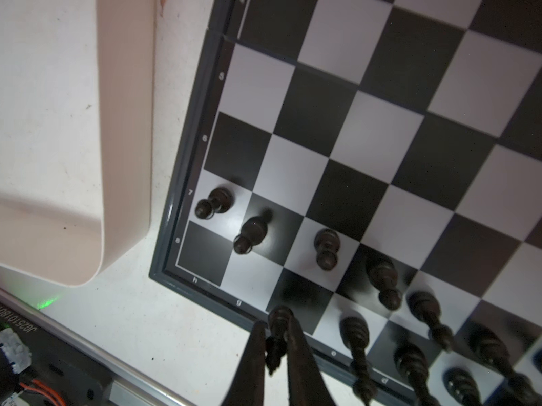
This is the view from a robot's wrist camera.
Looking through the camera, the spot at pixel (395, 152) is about 9.3cm away.
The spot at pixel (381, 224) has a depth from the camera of 10.0cm.
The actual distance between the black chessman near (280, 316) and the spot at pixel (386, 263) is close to 5.2cm.
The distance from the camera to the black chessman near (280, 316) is 10.0cm.
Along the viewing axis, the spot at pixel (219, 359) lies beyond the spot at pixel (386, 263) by 6.2cm.
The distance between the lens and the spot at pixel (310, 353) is 7.4cm.
